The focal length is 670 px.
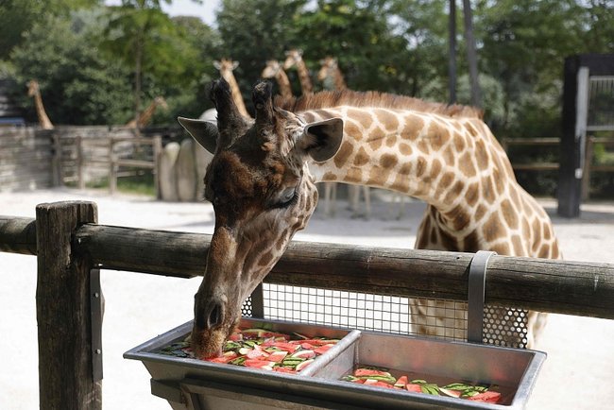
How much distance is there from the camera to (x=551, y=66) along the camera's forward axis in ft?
56.0

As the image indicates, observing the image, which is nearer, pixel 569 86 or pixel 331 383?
pixel 331 383

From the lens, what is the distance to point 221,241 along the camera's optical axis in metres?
1.64

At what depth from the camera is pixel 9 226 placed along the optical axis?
8.30ft

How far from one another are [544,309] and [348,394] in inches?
23.1

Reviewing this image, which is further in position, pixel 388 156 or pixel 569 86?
pixel 569 86

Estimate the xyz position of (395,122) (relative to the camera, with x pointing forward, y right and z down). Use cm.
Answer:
(261, 34, -32)

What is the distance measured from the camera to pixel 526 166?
44.0 feet

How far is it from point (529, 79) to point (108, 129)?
1225 centimetres

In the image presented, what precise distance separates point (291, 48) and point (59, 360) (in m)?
15.6

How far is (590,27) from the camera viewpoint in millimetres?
16141

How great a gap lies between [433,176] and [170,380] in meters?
1.43

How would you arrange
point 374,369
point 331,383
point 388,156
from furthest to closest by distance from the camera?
point 388,156 > point 374,369 > point 331,383

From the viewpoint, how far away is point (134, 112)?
70.3 ft

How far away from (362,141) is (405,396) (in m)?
1.26

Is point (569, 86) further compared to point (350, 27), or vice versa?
point (350, 27)

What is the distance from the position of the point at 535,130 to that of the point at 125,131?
1116cm

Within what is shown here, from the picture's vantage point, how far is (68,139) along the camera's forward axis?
52.4ft

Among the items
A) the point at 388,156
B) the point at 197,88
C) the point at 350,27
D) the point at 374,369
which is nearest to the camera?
the point at 374,369

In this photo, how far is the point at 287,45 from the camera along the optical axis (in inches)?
726

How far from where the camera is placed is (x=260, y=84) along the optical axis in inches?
66.5

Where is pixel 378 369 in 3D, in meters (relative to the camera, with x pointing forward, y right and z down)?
(1.79, 0.19, 0.44)

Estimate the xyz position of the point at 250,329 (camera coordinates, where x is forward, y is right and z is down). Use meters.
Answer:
(1.98, -0.17, 0.37)
